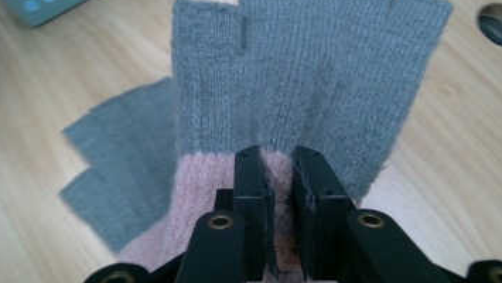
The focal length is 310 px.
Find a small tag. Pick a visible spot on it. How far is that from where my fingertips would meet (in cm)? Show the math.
Where the fingertips would meet: at (274, 167), depth ~ 11.2 cm
Small tag: at (286, 248), depth ~ 9.5 cm
Forward = object depth - fingertip depth = 9.5 - 11.2 = -1.7 cm
Right of the fingertips ~ 0.3 cm
Down from the fingertips ~ 2.4 cm
Straight-line distance = sqrt(forward**2 + right**2 + down**2) = sqrt((-1.7)**2 + 0.3**2 + 2.4**2) = 3.0 cm
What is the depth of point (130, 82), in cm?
25.2
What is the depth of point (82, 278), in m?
0.208
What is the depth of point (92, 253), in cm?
21.2
